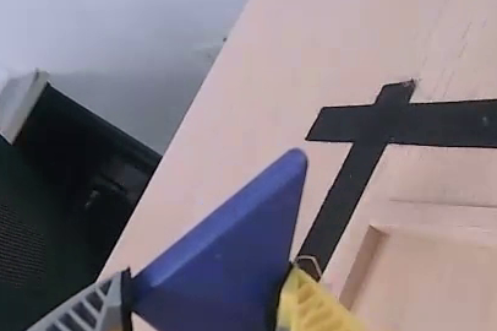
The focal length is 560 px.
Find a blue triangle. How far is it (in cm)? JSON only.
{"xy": [209, 293], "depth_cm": 12.3}
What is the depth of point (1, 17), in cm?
104.1
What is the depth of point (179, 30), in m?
0.965
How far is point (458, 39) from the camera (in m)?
0.224
